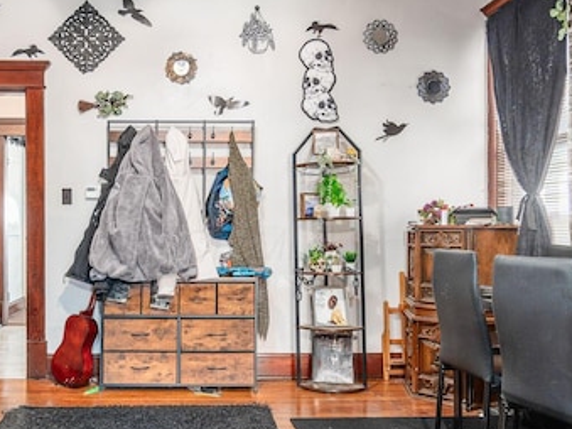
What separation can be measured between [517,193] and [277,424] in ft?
7.09

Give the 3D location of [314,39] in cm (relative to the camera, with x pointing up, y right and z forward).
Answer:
(118, 18, 431)

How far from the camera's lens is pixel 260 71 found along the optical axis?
14.0 ft

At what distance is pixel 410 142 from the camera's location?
172 inches

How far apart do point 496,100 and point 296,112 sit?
1274 millimetres

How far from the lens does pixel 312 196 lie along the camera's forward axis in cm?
419

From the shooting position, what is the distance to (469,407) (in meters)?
3.49

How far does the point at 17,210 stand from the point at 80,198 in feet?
11.5

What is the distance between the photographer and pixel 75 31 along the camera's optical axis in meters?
4.11

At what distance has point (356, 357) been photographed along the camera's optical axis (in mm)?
4214

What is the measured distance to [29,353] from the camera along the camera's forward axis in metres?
3.96

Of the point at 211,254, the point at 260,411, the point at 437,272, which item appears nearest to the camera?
the point at 437,272

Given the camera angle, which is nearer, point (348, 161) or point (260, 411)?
point (260, 411)

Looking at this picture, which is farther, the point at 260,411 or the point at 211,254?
the point at 211,254

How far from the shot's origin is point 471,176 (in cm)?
440

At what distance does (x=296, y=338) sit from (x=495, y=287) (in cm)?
207

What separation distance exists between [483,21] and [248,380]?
9.50 feet

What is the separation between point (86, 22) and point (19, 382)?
2442 millimetres

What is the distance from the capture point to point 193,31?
166 inches

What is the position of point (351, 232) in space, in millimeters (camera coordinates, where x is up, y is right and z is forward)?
(-125, 438, 4275)

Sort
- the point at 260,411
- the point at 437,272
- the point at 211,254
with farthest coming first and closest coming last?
the point at 211,254
the point at 260,411
the point at 437,272

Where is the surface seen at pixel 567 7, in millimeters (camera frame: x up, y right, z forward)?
(1080, 1466, 3466)
